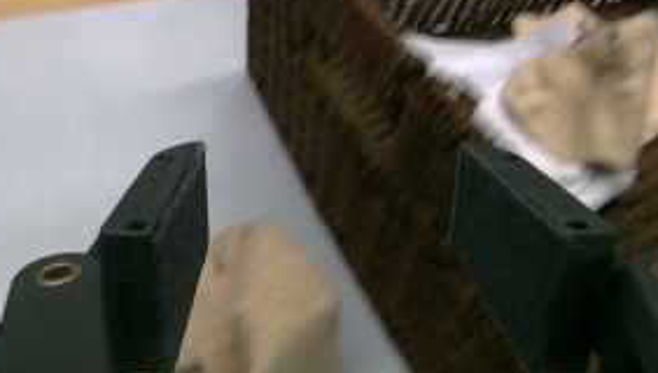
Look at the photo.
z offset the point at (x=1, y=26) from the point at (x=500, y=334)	18.3 centimetres
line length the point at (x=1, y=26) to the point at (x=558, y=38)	40.0 centimetres
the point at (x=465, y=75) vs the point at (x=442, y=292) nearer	The point at (x=442, y=292)
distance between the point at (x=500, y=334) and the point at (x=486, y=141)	6.7 centimetres
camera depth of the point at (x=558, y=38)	35.2 centimetres
